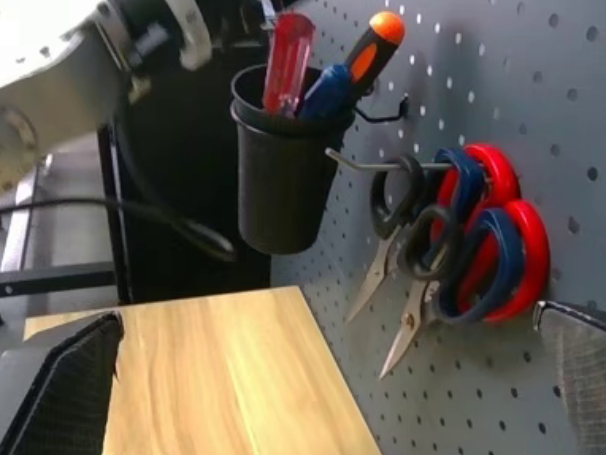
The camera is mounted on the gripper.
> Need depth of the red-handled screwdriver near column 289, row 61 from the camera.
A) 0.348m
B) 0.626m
A
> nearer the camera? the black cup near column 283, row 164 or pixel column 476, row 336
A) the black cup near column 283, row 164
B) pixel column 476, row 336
B
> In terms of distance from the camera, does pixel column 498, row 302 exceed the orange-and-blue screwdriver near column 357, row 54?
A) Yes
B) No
B
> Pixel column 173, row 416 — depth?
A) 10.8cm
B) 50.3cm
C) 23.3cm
B
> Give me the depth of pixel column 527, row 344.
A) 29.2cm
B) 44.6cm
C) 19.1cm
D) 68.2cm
A
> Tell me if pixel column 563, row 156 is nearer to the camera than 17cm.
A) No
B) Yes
A
